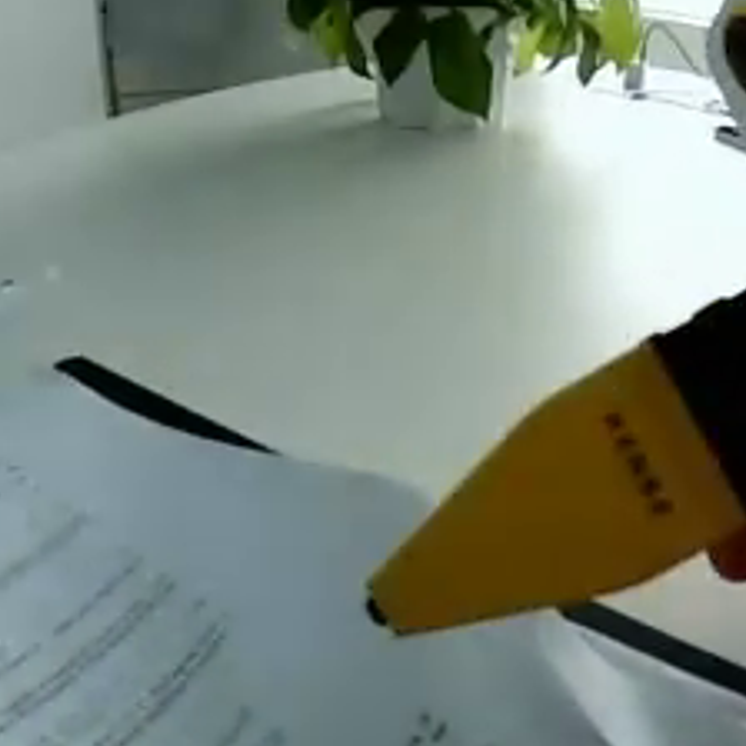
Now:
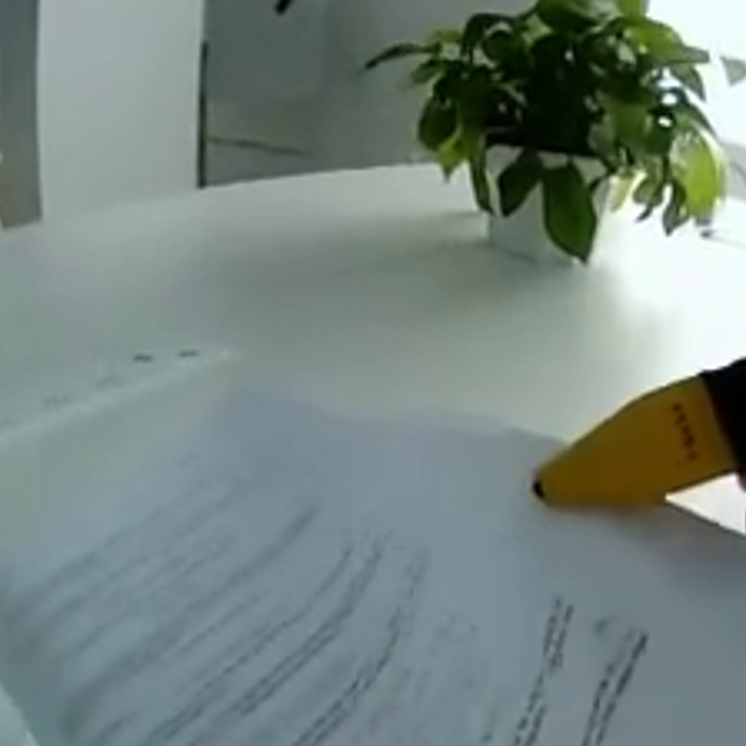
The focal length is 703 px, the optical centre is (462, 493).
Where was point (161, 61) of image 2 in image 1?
[56, 24]
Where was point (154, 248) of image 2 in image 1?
[12, 191]
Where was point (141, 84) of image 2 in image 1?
[38, 51]
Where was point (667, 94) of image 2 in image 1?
out of view
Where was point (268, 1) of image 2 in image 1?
out of view
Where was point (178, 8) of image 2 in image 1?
out of view
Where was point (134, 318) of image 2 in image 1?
out of view
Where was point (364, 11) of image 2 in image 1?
out of view
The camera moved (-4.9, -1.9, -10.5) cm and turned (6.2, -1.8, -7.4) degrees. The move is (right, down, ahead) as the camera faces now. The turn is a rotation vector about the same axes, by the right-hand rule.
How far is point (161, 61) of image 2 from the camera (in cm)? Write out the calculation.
Match in image 1: (56, 24)
Lens distortion: too large to triangulate
Depth ≈ 220.7 cm
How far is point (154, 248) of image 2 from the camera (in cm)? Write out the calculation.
Match in image 1: (12, 191)
Lens distortion: too large to triangulate
Depth ≈ 69.9 cm
